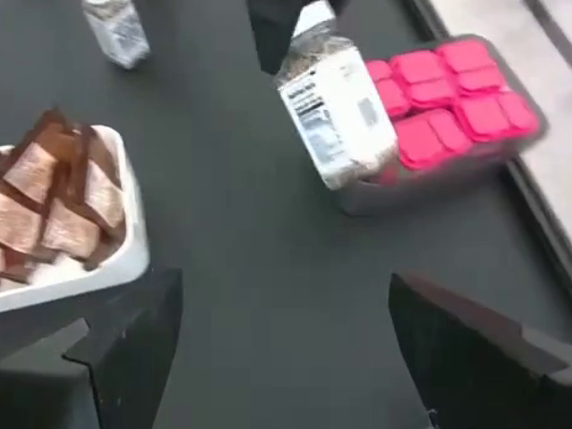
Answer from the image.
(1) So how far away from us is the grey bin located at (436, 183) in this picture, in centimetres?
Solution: The camera is 40.9 centimetres from the grey bin located at (436, 183).
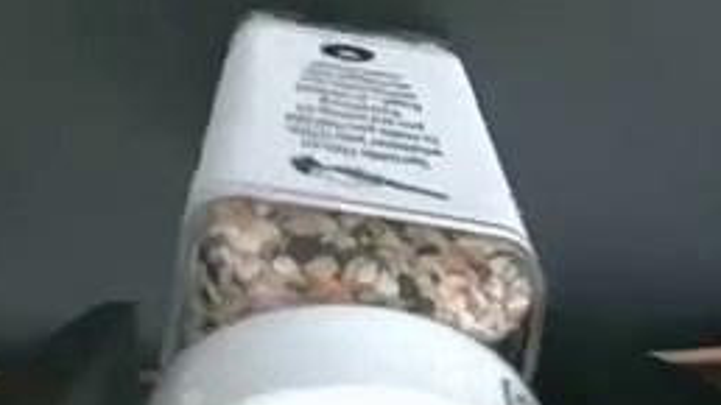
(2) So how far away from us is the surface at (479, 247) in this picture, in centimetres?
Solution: The camera is 9.9 centimetres from the surface at (479, 247).
